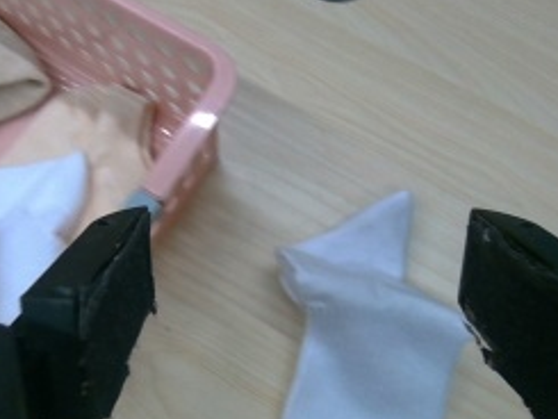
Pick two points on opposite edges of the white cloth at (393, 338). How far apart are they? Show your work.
Actual size ≈ 6.9 cm
Edge pixels: (305, 336), (463, 341)
Size in the image = √((463 - 305)² + (341 - 336)²) = 158 px
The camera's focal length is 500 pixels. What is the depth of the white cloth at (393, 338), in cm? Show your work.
Distance = focal length · actual size / size in the image = 500 · 6.9 / 158 = 21.8 cm
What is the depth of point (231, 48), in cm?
29.9
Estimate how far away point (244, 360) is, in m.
0.241
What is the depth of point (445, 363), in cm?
22.2
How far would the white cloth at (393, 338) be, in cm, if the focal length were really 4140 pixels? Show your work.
Distance = focal length · actual size / size in the image = 4140 · 6.9 / 158 = 180.8 cm
